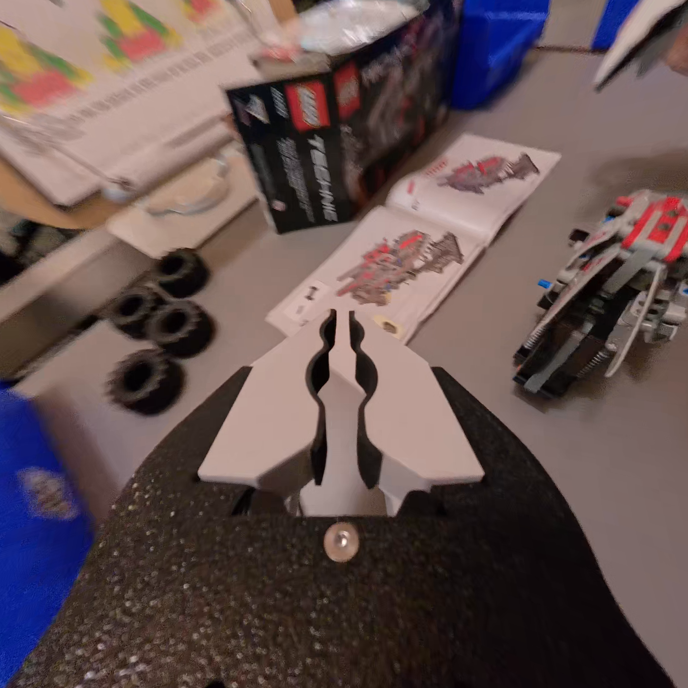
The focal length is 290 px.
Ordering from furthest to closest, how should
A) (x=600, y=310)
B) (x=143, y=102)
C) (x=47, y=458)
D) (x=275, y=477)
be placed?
(x=143, y=102)
(x=47, y=458)
(x=600, y=310)
(x=275, y=477)

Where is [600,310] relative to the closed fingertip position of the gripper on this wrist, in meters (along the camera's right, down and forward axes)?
(0.158, -0.006, 0.026)

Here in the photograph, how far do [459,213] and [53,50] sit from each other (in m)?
0.363

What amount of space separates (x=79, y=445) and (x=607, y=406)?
16.44 inches

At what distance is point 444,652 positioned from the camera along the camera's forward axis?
0.039m

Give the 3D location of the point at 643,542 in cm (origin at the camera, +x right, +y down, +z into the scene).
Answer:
(17.3, 11.4, 16.7)

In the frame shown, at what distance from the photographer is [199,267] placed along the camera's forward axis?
0.314 m

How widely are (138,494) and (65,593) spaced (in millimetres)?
172

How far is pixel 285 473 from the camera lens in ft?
0.219

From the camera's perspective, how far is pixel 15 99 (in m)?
0.211

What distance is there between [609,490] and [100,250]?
1.886 feet

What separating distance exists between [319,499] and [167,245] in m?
0.351

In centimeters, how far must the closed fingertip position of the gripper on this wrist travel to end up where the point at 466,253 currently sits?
18.7

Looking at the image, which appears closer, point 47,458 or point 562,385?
point 562,385

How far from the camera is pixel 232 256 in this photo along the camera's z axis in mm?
343

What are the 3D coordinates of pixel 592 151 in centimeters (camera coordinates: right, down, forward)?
(30.1, -23.4, 35.0)

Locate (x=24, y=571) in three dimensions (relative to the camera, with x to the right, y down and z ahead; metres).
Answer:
(-0.160, 0.114, 0.145)

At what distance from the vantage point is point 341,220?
0.342m

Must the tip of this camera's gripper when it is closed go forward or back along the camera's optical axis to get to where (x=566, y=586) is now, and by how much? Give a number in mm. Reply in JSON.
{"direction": "back", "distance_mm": 105}

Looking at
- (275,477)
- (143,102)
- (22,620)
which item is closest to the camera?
(275,477)

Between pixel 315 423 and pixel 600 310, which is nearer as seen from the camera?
pixel 315 423

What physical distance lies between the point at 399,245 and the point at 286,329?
14.4 centimetres

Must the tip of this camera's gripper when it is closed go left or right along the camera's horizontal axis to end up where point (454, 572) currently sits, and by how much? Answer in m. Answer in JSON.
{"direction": "right", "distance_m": 0.018}

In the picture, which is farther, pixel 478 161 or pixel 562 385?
pixel 478 161

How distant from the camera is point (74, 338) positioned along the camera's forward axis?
315 mm

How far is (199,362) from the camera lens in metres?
0.273

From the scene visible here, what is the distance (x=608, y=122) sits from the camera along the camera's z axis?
1.225 feet
